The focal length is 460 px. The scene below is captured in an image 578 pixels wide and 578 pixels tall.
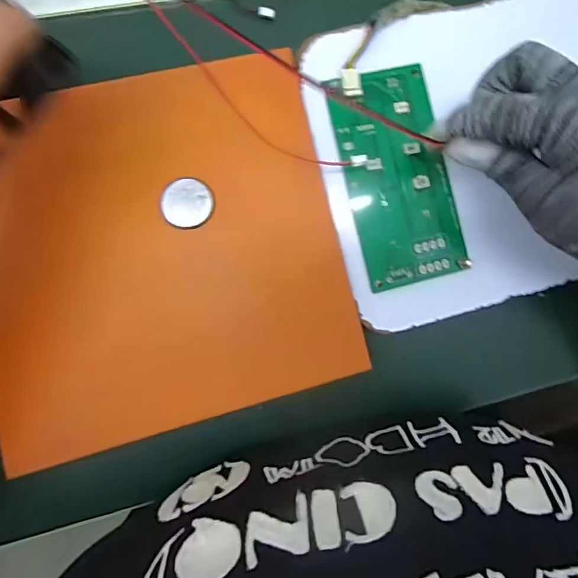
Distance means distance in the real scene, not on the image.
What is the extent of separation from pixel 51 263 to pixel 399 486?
209 millimetres

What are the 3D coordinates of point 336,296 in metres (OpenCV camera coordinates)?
(0.031, 0.002, 0.282)

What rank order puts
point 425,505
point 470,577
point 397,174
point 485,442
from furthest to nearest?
point 397,174, point 485,442, point 425,505, point 470,577

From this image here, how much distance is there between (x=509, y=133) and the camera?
19.9 cm

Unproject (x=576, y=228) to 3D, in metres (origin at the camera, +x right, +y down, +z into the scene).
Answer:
(0.135, -0.029, 0.198)

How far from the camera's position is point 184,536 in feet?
0.74

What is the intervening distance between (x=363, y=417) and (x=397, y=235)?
113mm

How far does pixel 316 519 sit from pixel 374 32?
10.44 inches

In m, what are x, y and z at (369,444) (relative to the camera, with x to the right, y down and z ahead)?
(0.046, 0.079, 0.257)

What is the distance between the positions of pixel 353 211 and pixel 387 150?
44 mm

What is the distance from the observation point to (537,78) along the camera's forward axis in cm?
19.8

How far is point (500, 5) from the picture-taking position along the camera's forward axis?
267mm

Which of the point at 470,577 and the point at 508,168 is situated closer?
the point at 470,577

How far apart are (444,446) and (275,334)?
0.359 ft

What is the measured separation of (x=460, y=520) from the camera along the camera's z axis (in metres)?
0.21

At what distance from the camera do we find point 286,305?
284 mm

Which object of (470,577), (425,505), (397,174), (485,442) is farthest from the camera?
(397,174)

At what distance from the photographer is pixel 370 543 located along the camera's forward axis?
0.21 metres

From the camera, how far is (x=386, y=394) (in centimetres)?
30.2

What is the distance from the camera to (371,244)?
281 millimetres

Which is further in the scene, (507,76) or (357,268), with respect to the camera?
(357,268)

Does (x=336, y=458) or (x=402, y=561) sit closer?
(x=402, y=561)

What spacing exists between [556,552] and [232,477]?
14.9 cm
